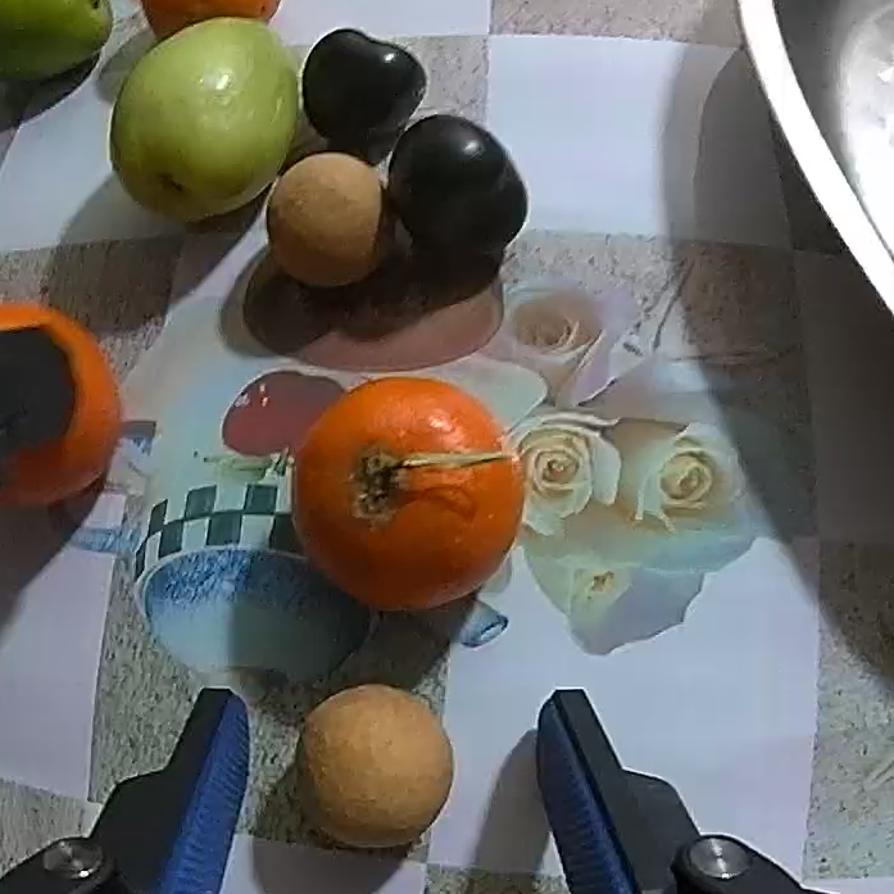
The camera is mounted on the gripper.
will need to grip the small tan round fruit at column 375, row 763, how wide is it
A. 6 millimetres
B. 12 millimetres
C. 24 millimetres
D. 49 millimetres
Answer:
C
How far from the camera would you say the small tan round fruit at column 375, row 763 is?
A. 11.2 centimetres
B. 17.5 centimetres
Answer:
A
